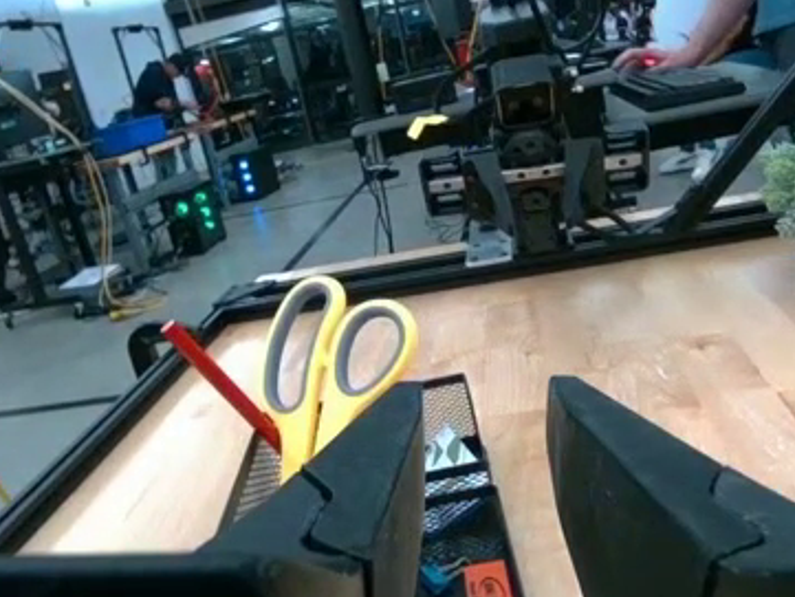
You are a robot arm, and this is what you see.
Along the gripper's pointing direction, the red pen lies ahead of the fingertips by 17.8 cm.
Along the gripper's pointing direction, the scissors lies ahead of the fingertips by 17.5 cm.
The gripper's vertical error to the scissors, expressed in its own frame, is 10.8 cm down.
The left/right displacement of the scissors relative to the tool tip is 5.5 cm to the left.
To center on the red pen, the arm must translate left.
